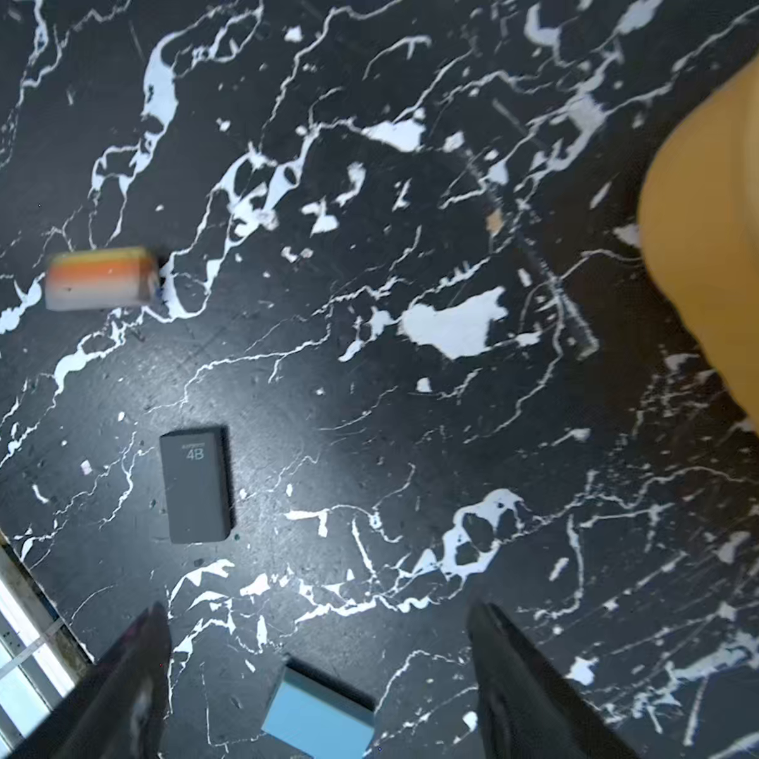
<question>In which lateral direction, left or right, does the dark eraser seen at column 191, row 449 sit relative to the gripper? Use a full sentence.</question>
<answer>Relative to the gripper, the dark eraser seen at column 191, row 449 is on the left.</answer>
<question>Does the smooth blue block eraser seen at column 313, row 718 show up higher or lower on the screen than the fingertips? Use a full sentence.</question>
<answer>The smooth blue block eraser seen at column 313, row 718 is lower in the picture.</answer>
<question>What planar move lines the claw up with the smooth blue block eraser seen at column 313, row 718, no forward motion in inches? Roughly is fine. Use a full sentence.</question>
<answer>Lining up the fingers on the smooth blue block eraser seen at column 313, row 718 means moving them 0 inches to the left and 4 inches down.</answer>
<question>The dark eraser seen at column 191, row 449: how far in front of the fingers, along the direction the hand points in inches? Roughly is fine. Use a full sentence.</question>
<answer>Moving straight along its axis, the tool tip reaches the level of the dark eraser seen at column 191, row 449 after 3 inches.</answer>
